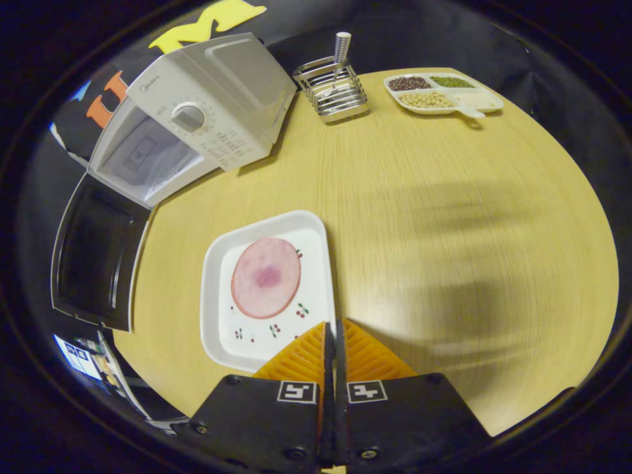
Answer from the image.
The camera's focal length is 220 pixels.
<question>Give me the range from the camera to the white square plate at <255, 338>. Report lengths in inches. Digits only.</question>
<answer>6.4</answer>
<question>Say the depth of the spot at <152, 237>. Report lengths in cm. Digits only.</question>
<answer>36.9</answer>
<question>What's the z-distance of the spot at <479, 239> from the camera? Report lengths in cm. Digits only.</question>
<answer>12.4</answer>
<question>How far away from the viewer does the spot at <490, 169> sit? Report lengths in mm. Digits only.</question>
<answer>137</answer>
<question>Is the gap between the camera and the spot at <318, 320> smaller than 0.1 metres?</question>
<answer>no</answer>
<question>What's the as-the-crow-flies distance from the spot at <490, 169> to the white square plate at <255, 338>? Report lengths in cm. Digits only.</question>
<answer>28.6</answer>
